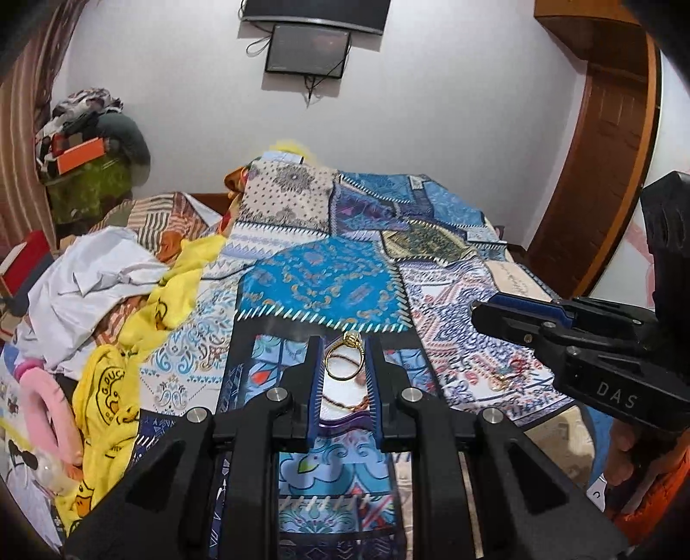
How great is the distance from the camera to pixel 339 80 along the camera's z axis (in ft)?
3.742

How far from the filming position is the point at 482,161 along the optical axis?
5.063 ft

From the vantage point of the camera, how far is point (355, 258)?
448mm

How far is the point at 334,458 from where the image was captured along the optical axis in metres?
0.181

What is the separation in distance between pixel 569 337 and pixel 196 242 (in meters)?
0.638

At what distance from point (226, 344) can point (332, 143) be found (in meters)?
1.391

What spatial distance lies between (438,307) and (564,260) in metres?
1.926

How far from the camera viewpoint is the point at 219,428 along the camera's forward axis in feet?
0.213

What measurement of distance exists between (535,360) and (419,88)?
1.541 m

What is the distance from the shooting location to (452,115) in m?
1.322

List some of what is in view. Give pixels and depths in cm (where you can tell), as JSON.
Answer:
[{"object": "patchwork bedspread", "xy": [328, 280], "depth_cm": 37.0}, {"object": "gold ring", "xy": [344, 360]}]

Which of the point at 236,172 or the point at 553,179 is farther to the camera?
the point at 553,179

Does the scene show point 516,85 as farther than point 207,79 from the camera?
Yes

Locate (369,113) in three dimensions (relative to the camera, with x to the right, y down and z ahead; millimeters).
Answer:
(131, -926, 1284)

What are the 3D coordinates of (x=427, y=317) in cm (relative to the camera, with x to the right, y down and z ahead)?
(11.1, 5.4, 34.7)

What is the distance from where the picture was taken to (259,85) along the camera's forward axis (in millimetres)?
1086

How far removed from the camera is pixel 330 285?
365mm
